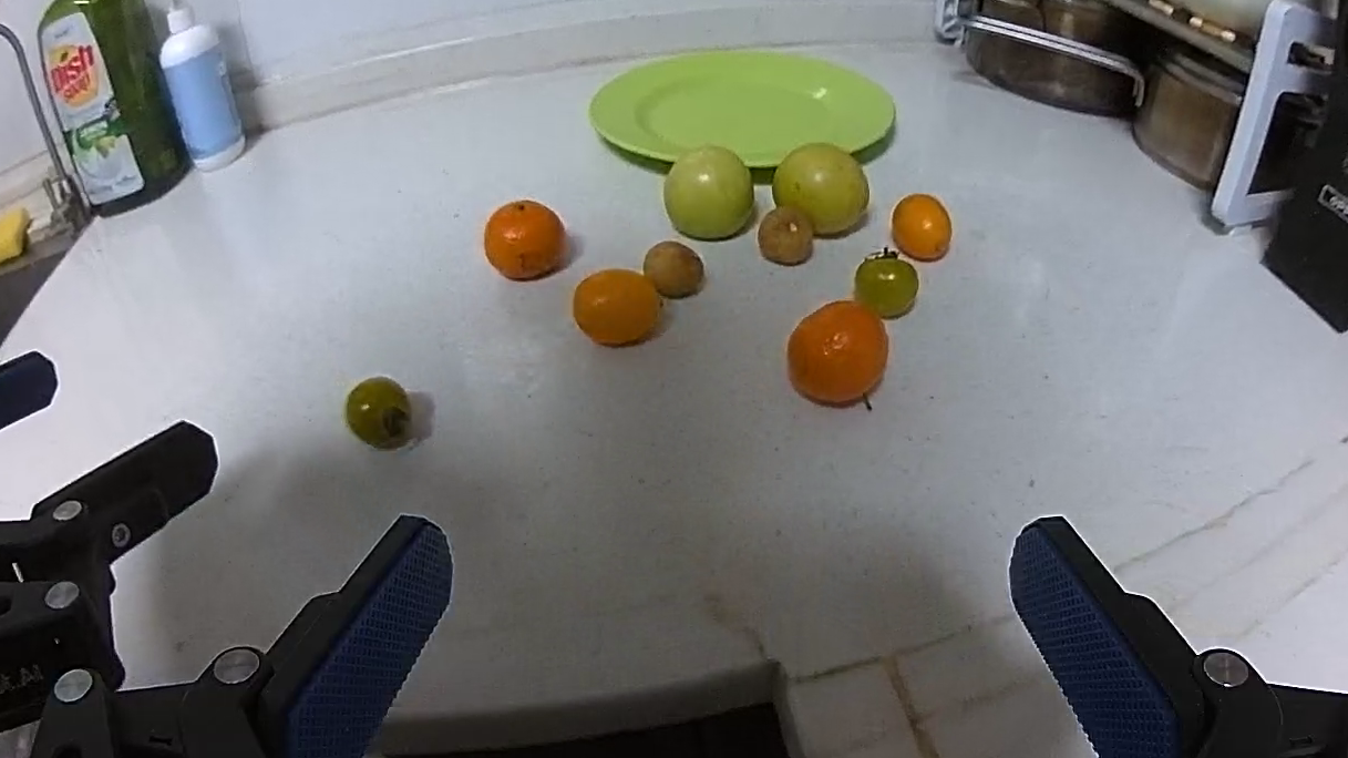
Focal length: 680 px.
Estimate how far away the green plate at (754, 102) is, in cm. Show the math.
Physical span ≈ 22.0 cm
Edges: (589, 109), (894, 109)
Apparent span = 894 − 589 = 305 px
Depth = focal length × physical span ÷ apparent span = 680 × 22.0 ÷ 305 = 49.0 cm
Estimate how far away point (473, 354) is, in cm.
29.7
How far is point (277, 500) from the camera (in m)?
0.227
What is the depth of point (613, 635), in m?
0.196
